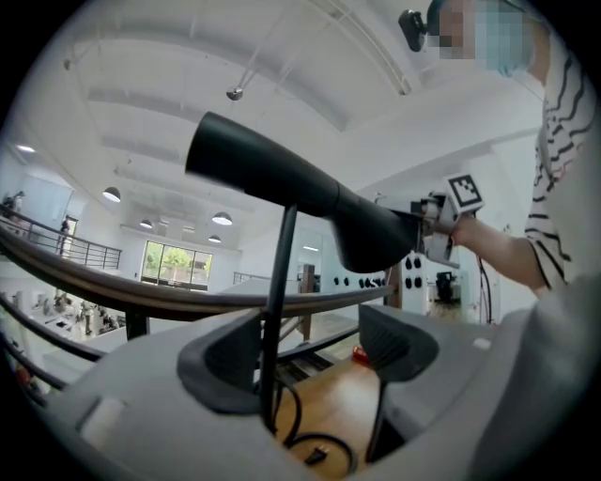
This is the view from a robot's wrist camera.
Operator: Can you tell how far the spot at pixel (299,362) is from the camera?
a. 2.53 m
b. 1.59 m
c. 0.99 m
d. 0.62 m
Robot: b
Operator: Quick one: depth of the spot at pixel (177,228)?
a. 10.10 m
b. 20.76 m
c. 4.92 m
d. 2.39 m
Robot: c
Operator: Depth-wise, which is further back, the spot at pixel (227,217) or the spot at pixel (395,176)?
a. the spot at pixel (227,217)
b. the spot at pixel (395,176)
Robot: a
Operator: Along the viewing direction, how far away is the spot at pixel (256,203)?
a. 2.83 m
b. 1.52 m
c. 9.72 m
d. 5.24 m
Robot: d
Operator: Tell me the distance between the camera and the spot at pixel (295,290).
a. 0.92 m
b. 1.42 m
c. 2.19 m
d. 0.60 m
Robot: c
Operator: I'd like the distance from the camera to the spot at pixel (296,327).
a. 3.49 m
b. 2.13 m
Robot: b
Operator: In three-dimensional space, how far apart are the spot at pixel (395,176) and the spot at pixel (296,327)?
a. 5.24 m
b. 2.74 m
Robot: b
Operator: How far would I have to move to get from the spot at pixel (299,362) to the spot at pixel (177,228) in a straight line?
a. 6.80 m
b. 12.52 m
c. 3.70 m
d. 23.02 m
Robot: a
